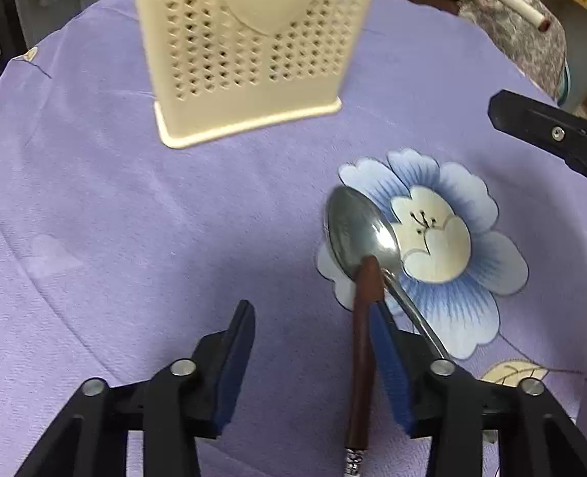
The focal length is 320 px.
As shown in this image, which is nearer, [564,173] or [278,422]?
[278,422]

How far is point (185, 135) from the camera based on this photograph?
185mm

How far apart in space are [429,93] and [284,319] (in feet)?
0.780

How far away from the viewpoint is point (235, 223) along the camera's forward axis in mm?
166

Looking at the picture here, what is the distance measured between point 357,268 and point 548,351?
0.140 meters

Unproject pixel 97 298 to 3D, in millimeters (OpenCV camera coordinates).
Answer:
(-99, 31, 135)

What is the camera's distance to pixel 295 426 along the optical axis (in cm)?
12.0

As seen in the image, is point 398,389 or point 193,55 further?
point 193,55

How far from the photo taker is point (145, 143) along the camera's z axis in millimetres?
186

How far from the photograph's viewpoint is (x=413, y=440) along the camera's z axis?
11.9 cm

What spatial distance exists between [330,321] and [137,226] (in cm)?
11.3

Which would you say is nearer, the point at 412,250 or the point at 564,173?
the point at 412,250

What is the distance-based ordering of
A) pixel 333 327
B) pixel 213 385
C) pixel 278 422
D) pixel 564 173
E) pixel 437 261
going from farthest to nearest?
pixel 564 173, pixel 437 261, pixel 333 327, pixel 278 422, pixel 213 385

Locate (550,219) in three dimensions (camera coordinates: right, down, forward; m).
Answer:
(0.203, -0.013, 0.190)

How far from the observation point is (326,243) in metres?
0.166

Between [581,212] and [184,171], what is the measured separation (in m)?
0.326

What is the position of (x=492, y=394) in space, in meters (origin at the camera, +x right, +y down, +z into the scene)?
(0.049, 0.040, 0.061)

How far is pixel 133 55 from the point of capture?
9.36 inches

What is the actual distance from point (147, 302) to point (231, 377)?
79 mm

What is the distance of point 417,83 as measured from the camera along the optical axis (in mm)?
256

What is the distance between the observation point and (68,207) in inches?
6.19

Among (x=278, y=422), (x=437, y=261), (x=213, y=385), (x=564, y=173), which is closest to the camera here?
(x=213, y=385)

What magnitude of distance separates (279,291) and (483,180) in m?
0.169
